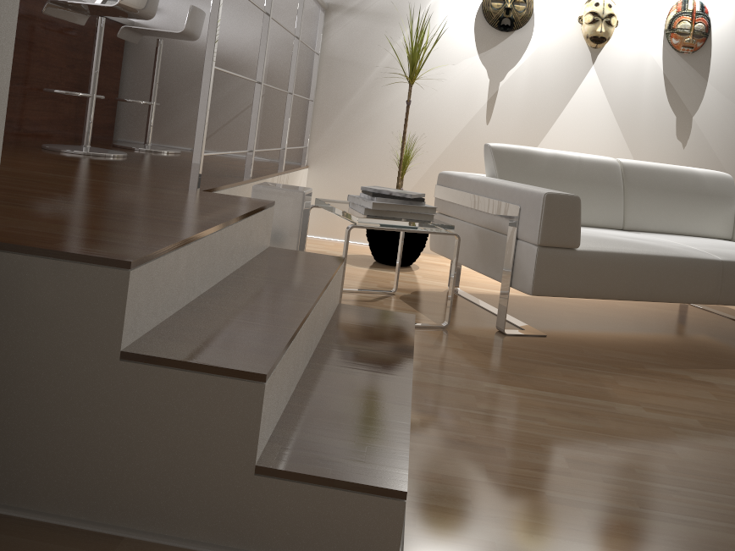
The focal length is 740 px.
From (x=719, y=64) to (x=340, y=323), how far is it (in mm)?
3392

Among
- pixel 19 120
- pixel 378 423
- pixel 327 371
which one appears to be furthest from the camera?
pixel 19 120

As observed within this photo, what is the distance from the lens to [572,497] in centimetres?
170

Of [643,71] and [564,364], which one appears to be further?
[643,71]

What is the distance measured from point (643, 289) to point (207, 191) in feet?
5.64

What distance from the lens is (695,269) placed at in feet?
10.0

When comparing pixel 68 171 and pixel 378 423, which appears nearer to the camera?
pixel 378 423

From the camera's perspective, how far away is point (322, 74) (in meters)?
4.57

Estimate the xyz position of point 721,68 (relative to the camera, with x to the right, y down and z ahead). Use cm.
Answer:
(214, -124, 439)

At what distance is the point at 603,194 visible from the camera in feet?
11.8

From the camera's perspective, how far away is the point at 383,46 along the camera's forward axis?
4.51 meters

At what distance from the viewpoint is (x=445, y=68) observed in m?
4.51

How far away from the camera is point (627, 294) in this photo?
296cm

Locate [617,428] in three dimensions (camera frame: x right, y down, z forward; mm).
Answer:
(677, 405, 2142)

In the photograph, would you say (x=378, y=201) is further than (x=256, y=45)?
No

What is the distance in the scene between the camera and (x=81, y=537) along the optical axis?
1298 millimetres

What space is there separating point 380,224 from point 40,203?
1.32 metres

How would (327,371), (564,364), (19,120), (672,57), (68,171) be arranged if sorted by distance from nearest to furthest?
(327,371), (68,171), (564,364), (19,120), (672,57)

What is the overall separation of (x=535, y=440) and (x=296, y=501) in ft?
2.86

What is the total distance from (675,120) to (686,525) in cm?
339

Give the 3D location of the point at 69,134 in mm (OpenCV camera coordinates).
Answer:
(-1687, -786, 4075)

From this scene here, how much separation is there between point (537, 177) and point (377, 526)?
245 cm

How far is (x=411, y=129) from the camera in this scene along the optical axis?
15.1 feet
